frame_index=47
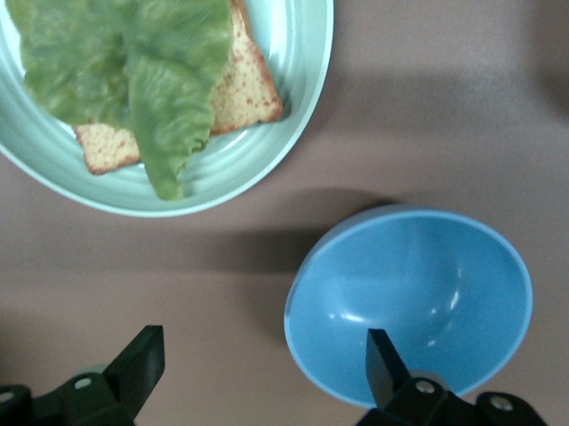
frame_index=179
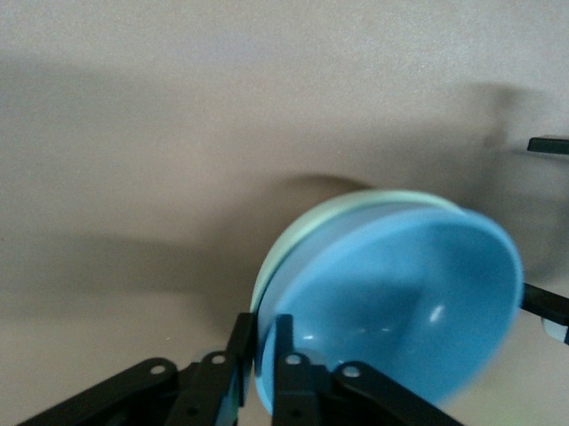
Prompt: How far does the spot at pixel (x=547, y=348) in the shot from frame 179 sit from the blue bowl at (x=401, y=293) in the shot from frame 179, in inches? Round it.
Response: About 7 in.

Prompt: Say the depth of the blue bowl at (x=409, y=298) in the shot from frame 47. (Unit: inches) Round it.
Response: About 10 in.

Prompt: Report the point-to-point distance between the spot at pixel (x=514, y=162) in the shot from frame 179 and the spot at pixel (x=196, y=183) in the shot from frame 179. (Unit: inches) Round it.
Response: About 8 in.

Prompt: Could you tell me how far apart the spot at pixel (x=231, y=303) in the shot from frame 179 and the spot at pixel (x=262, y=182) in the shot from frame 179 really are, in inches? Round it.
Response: About 3 in.

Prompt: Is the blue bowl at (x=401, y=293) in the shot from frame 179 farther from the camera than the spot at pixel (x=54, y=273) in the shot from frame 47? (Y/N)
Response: N.

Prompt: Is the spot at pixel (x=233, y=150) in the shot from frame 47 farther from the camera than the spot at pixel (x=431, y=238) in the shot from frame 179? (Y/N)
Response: Y.

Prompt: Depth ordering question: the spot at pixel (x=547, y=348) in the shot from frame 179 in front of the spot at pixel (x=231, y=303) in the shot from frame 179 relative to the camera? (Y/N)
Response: N.

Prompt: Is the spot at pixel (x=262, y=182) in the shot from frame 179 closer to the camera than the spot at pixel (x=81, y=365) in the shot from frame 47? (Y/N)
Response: Y.

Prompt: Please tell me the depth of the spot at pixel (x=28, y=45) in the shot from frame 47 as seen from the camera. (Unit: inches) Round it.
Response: About 7 in.

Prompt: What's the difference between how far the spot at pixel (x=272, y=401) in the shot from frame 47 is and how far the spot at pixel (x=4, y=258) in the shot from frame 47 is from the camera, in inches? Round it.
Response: About 2 in.

